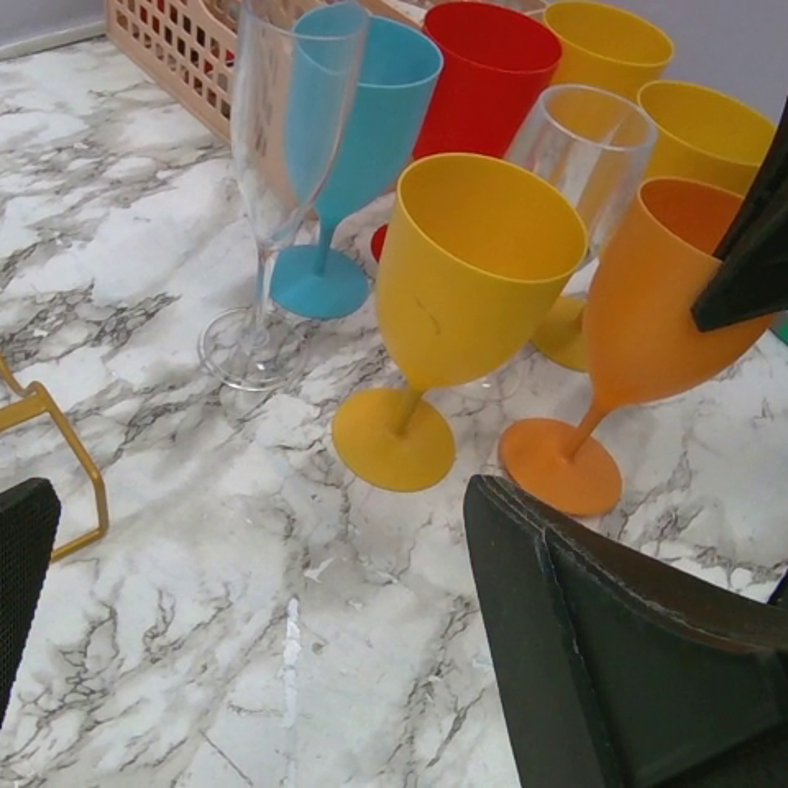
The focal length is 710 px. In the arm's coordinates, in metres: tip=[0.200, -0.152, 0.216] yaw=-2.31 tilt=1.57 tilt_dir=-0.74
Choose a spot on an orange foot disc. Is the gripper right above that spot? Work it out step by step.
Orange foot disc: pixel (575, 485)
Where the gripper would land: (210, 753)
Offset right in the image ≈ 0.202 m
Offset up in the image ≈ 0.148 m
Image right, in the arm's axes = (cos(yaw), sin(yaw)) = (cos(-2.31), sin(-2.31)) = (-0.674, -0.739)
Image up, in the arm's axes = (-sin(yaw), cos(yaw)) = (0.739, -0.674)
Move = offset right · image right + offset up · image up = 0.202 · (-0.674, -0.739) + 0.148 · (0.739, -0.674) = (-0.027, -0.249) m
Target = tip + move = (0.200, -0.152) + (-0.027, -0.249) = (0.173, -0.401) m
Distance to move = √((-0.027)² + (-0.249)²) = 0.250 m
Lined up (within 0.02 m)? 0.250 ≥ 0.02, so no
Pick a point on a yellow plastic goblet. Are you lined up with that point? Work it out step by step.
Yellow plastic goblet: pixel (488, 233)
Where the gripper would land: (210, 753)
Offset right in the image ≈ 0.112 m
Offset up in the image ≈ 0.199 m
Image right, in the arm's axes = (cos(yaw), sin(yaw)) = (cos(-2.31), sin(-2.31)) = (-0.674, -0.739)
Image up, in the arm's axes = (-sin(yaw), cos(yaw)) = (0.739, -0.674)
Move = offset right · image right + offset up · image up = 0.112 · (-0.674, -0.739) + 0.199 · (0.739, -0.674) = (0.072, -0.217) m
Target = tip + move = (0.200, -0.152) + (0.072, -0.217) = (0.272, -0.369) m
Distance to move = √(0.072² + (-0.217)²) = 0.229 m
Lined up (within 0.02 m)? 0.229 ≥ 0.02, so no
